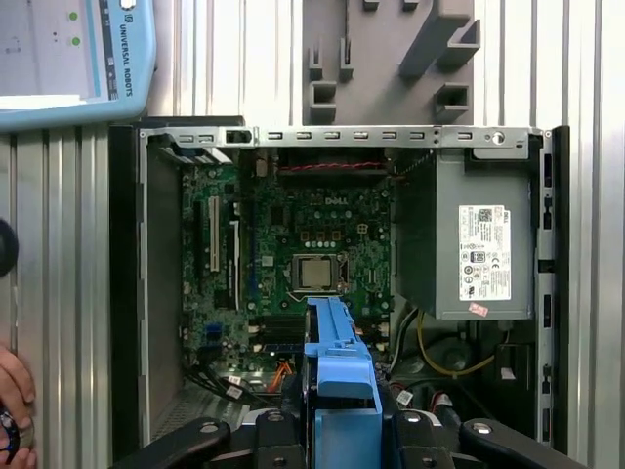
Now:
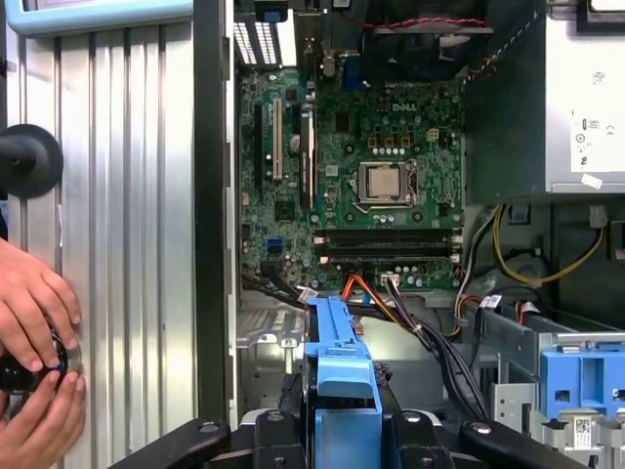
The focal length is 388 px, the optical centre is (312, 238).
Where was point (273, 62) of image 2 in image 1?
[210, 161]
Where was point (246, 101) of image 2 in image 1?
[187, 195]
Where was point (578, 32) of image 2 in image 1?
[466, 172]
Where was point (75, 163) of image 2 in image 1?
[30, 248]
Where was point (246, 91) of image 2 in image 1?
[187, 186]
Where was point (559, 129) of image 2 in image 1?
[448, 262]
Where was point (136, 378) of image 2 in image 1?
[86, 450]
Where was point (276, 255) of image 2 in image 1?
[216, 340]
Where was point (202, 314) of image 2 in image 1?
[117, 434]
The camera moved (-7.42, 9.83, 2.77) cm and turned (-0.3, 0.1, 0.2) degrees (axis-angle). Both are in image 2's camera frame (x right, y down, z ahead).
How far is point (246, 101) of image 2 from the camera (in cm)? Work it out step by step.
Same point in image 1: (187, 195)
Lens distortion: small
Corrected for the turn = (187, 195) rotated by (0.3, -0.1, -0.2) degrees = (186, 193)
Disparity in y = 193 - 101 = 92 px
Pixels from centre = 193 - 238 = -45 px
Depth = (focal length * move down - pixels from centre * move ahead) / disparity = (388 * 9.83 - (-45) * 2.77) / 92 = (3814.04 - (-124.65)) / 92 = 3938.69 / 92 = 42.8 cm
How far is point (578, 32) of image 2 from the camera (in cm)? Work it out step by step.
Same point in image 1: (466, 172)
Lens distortion: small
Corrected for the turn = (466, 172) rotated by (0.3, -0.1, -0.2) degrees = (465, 169)
Disparity in y = 169 - 32 = 137 px
Pixels from centre = 169 - 238 = -69 px
Depth = (focal length * move down - pixels from centre * move ahead) / disparity = (388 * 9.83 - (-69) * 2.77) / 137 = (3814.04 - (-191.13)) / 137 = 4005.17 / 137 = 29.2 cm
